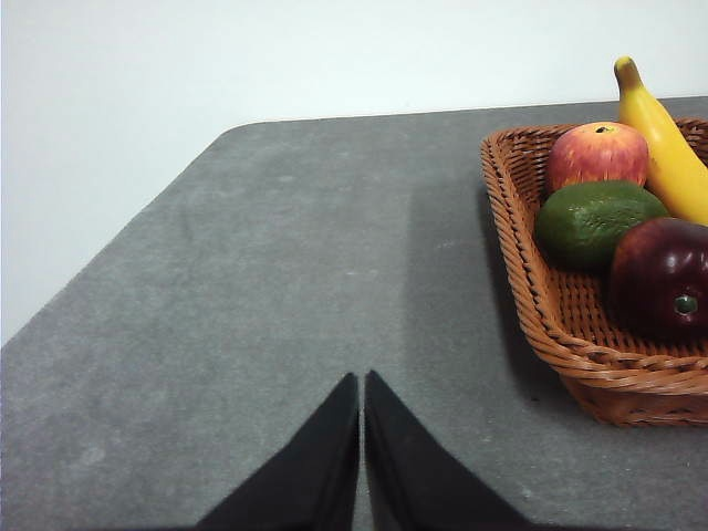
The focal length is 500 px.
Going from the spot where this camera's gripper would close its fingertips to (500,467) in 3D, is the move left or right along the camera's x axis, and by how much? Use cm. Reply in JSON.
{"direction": "right", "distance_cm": 6.3}

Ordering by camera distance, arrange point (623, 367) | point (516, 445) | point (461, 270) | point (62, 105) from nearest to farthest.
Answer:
1. point (623, 367)
2. point (516, 445)
3. point (461, 270)
4. point (62, 105)

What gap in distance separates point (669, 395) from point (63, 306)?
384 mm

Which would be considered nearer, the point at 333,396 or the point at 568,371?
the point at 333,396

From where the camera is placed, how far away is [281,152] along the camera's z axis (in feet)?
2.054

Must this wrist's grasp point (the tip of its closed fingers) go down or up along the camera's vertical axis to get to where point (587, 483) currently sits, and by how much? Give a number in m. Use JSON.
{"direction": "down", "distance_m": 0.066}

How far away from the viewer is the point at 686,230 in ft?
0.849

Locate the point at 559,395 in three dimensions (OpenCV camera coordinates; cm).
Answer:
(10.3, 6.7, 26.3)

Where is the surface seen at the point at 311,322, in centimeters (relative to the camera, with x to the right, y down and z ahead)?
(-3.4, 3.7, 33.3)

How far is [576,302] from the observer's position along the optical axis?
309mm

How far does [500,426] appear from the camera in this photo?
250 mm

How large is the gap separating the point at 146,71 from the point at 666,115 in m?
0.642

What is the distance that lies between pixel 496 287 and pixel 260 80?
503 millimetres

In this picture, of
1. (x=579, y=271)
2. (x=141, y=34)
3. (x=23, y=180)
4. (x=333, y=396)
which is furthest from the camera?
(x=23, y=180)

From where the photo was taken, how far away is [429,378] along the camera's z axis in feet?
0.923

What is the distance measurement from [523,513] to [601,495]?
35 millimetres

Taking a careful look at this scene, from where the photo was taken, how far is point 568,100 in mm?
686

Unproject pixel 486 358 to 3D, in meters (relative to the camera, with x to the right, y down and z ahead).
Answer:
(0.071, 0.054, 0.290)

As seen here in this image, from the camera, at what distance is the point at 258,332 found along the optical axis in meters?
0.328

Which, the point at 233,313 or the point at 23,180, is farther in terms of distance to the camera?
the point at 23,180

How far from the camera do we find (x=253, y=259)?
0.407 meters

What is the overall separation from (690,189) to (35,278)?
977mm

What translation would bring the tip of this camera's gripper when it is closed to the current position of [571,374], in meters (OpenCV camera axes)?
(0.084, 0.014, 0.082)

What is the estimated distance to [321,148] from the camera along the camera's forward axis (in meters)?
0.625

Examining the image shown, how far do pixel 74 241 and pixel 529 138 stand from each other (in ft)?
2.504

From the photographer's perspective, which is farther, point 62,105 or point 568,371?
point 62,105

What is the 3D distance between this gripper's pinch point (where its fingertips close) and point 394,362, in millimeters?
175
